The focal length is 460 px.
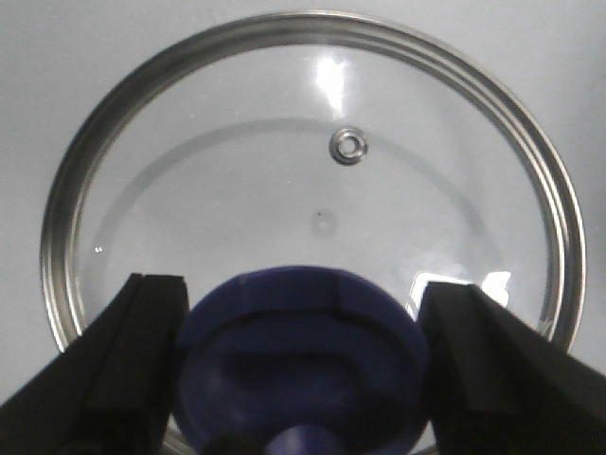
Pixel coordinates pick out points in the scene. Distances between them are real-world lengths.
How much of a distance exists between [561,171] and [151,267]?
0.150m

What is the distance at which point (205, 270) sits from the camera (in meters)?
0.183

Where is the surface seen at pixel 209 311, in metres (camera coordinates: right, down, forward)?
(-0.018, 0.020, 0.089)

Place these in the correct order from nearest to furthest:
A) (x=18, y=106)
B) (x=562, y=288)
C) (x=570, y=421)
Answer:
(x=570, y=421), (x=562, y=288), (x=18, y=106)

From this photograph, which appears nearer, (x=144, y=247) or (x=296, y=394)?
(x=296, y=394)

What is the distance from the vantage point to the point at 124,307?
94mm

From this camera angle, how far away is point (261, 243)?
0.181 meters

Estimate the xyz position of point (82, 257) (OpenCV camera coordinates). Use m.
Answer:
(-0.085, 0.020, 0.181)

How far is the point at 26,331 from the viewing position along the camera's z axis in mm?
185

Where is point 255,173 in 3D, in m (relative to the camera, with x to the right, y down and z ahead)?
(-0.019, -0.013, 0.178)

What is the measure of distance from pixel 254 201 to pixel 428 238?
70mm

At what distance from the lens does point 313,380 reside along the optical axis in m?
0.090

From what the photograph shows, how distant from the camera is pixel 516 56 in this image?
17.4cm

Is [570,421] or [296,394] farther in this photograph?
[296,394]

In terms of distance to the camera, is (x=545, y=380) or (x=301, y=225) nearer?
(x=545, y=380)

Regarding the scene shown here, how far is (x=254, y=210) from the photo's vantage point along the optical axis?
18.0 centimetres

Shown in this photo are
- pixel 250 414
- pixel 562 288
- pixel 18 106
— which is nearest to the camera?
pixel 250 414

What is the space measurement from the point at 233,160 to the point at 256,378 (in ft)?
0.335

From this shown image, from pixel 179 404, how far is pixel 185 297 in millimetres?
23

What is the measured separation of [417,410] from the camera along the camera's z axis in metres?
0.092

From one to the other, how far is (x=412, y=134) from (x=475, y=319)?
0.096m

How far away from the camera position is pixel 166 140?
176mm

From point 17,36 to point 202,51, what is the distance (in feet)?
0.248
